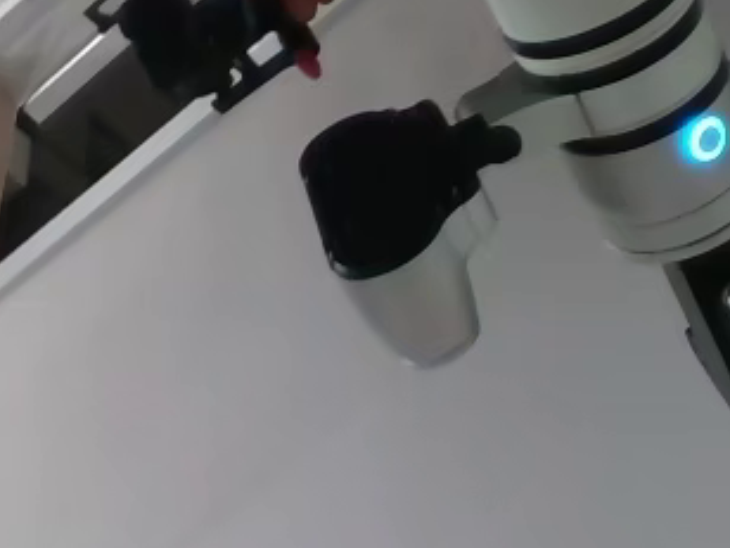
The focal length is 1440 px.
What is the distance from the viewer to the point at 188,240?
57.17 inches

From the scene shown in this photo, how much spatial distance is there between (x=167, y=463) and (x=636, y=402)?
0.494m

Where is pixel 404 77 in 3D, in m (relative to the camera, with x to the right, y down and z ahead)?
(0.036, -0.185, 1.343)

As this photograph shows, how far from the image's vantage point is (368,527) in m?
1.016

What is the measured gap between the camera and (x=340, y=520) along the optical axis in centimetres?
104.1

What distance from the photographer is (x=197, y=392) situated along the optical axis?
1.278m

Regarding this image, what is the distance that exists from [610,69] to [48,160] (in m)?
1.780

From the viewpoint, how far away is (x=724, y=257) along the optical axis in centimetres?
54.7

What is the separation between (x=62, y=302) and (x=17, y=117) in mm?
723

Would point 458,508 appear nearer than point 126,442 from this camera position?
Yes

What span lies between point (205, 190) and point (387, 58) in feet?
0.808

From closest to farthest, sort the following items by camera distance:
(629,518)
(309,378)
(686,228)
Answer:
(686,228), (629,518), (309,378)

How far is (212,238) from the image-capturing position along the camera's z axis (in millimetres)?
1418

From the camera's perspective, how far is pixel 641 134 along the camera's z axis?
50.9 centimetres

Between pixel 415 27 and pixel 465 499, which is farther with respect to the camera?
pixel 415 27

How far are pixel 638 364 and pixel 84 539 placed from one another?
57.9cm

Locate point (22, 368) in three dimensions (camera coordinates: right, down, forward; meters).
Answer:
(-0.360, 0.099, 1.562)

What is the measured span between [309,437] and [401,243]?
23.13 inches

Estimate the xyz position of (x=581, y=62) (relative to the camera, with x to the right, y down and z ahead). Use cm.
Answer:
(7.6, -7.4, 49.7)

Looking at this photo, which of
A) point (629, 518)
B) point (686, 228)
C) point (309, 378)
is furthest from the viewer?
point (309, 378)

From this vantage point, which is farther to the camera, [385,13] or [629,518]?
[385,13]

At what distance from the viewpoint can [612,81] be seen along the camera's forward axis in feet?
1.636

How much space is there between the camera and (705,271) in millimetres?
548
